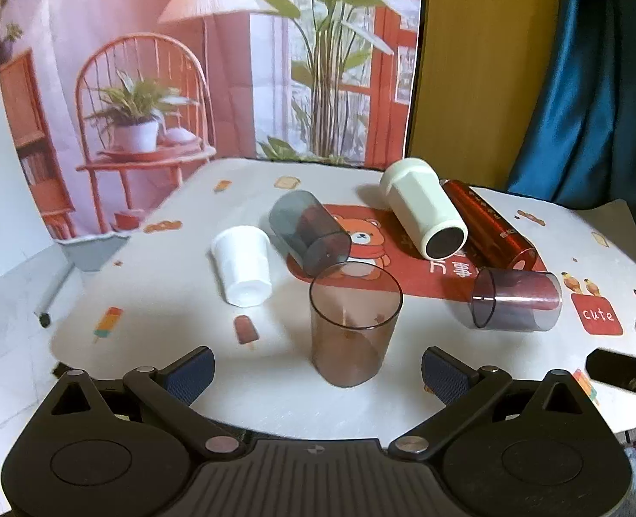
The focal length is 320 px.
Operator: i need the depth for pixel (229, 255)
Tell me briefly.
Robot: Roughly 322 mm.
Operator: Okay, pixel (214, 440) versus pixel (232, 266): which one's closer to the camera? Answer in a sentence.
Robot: Pixel (214, 440) is nearer.
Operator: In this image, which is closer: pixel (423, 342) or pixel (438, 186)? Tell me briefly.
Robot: Looks like pixel (423, 342).
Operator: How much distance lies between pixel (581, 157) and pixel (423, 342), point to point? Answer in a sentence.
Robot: I'd say 540 mm.
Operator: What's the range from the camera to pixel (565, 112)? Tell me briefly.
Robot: About 428 mm from the camera.
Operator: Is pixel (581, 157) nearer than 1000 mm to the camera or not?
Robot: Yes.
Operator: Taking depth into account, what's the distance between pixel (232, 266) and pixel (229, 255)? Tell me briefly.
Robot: Roughly 15 mm.
